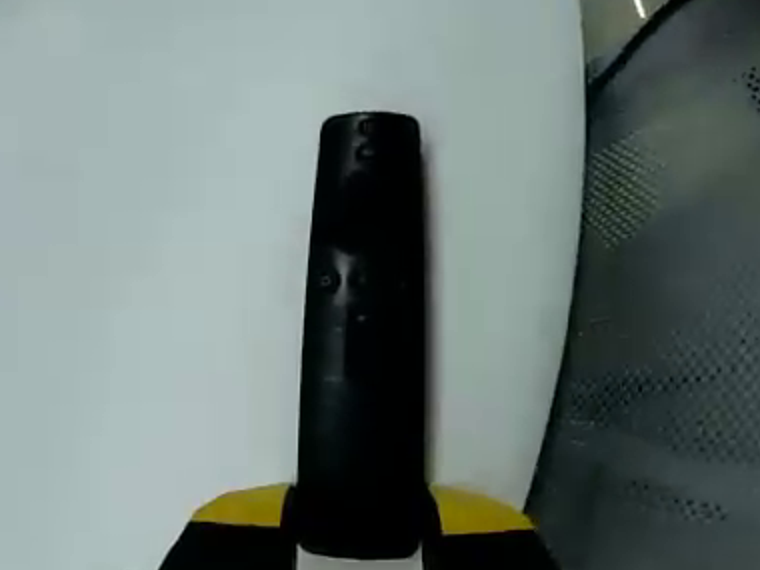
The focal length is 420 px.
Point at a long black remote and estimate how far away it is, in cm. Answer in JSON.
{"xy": [359, 503], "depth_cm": 10.5}
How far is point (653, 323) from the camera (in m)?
0.130
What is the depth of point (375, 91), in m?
0.172
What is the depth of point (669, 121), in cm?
14.0
